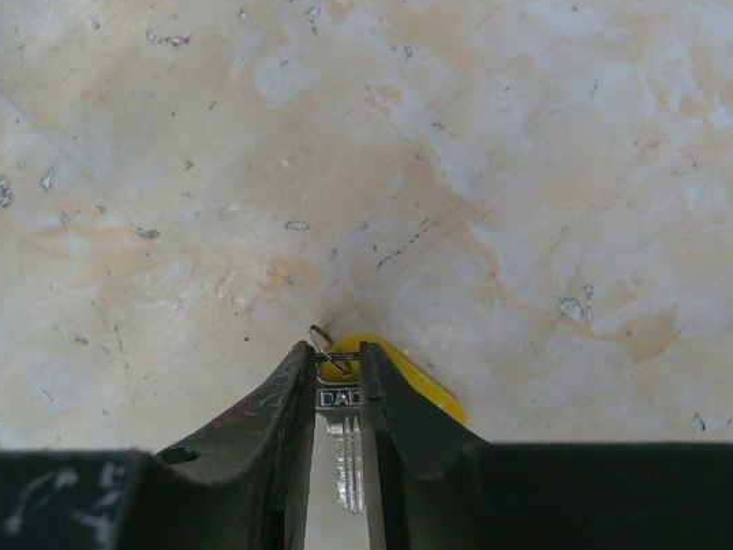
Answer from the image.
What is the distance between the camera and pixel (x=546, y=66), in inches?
About 6.1 inches.
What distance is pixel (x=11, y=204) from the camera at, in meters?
About 0.148 meters.
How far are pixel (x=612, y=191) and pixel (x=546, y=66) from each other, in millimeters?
About 41 millimeters.
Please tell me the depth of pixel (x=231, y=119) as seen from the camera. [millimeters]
About 149 millimeters.
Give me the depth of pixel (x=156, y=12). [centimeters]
About 14.5 centimeters.
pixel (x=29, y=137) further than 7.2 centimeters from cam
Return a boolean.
True
